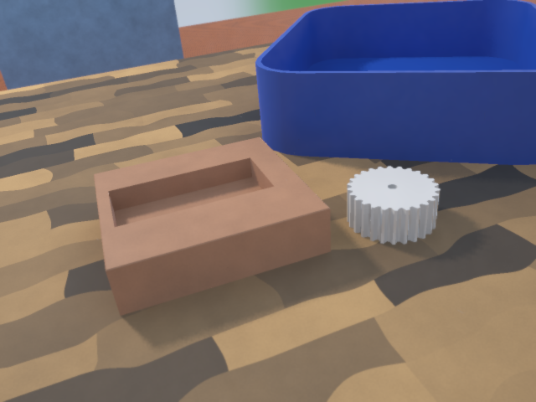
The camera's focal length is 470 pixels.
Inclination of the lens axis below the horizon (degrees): 31
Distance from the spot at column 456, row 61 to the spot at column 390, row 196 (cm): 35.4
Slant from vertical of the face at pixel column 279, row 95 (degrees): 0
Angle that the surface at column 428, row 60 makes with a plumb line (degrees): 89
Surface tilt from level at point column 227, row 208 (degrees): 0
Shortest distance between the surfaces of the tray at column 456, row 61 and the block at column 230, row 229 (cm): 3.4
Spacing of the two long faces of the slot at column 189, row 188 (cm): 4.4
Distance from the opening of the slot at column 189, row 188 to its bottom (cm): 1.5
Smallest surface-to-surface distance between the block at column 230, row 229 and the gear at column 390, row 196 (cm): 2.1
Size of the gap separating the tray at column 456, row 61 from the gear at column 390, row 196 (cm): 5.6
